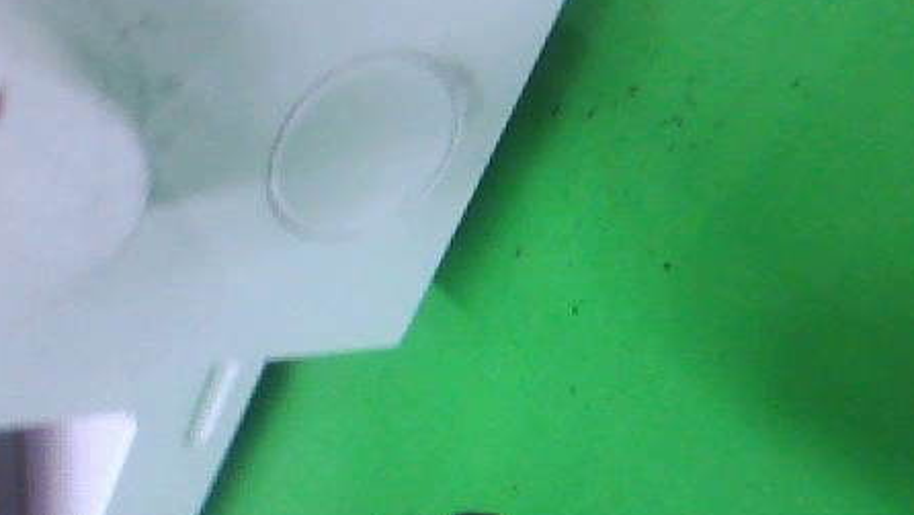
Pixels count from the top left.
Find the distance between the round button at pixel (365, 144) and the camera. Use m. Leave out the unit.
0.162
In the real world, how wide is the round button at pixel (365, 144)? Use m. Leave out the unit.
0.033
